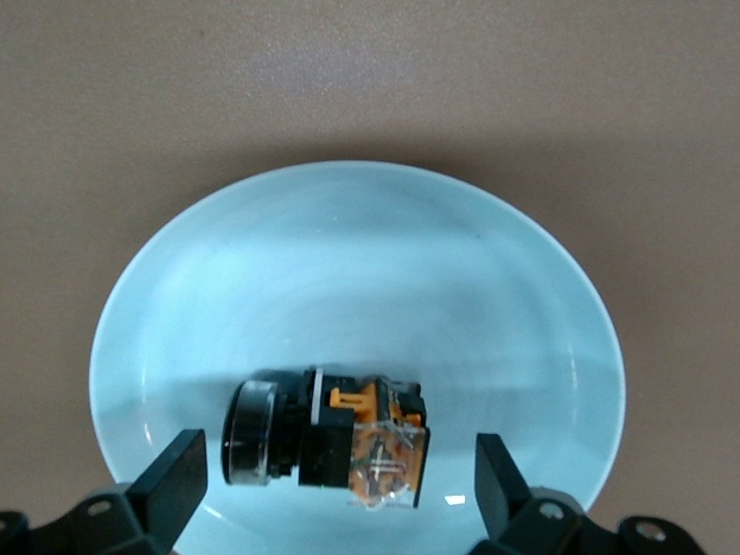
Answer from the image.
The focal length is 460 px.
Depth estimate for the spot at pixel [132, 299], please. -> It's 15 cm away.
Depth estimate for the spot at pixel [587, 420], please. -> It's 16 cm away.
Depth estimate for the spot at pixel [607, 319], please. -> It's 15 cm away.
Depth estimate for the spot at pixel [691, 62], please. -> It's 14 cm away.
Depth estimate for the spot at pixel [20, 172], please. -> It's 15 cm away.
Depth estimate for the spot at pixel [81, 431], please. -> It's 18 cm away.
